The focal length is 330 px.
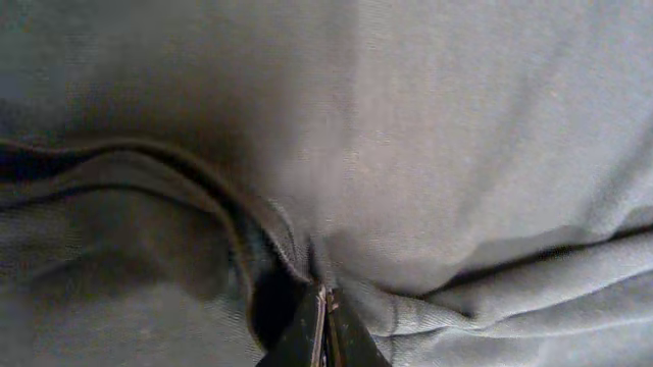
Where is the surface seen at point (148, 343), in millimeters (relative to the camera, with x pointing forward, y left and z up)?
(115, 63, -55)

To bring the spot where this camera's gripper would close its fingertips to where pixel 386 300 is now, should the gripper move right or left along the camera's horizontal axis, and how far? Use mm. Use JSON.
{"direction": "right", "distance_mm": 25}

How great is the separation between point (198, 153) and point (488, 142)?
110 mm

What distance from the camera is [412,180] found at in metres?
0.129

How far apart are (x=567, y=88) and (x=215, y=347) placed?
0.175 metres

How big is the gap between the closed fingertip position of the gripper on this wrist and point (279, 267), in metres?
0.028

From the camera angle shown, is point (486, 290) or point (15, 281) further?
point (486, 290)

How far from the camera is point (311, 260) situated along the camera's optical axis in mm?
124

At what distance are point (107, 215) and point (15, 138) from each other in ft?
0.103

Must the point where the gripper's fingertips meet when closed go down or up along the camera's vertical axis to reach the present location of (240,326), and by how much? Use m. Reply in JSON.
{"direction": "down", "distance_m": 0.019}

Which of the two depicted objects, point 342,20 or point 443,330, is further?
point 443,330

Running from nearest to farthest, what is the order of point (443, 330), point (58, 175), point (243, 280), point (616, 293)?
point (58, 175), point (243, 280), point (443, 330), point (616, 293)

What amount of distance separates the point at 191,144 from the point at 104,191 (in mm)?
29

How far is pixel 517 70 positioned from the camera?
5.12 inches

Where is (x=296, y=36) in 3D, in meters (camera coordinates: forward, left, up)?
(0.105, 0.010, 0.047)

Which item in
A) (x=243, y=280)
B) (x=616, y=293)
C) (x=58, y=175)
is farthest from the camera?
(x=616, y=293)

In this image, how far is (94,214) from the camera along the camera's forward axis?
10.1 centimetres

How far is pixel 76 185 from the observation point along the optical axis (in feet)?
0.321

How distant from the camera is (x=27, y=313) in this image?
0.102m

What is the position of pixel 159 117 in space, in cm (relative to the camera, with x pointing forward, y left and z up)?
(10.0, 5.1, 2.0)

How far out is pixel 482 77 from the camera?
0.127m

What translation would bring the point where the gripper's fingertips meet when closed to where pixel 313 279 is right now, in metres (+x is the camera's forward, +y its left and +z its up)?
(0.030, 0.004, -0.002)

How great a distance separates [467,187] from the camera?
13.7 cm

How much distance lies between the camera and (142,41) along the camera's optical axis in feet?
0.309

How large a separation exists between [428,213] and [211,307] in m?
0.089

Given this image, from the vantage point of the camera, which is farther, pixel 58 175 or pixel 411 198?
pixel 411 198
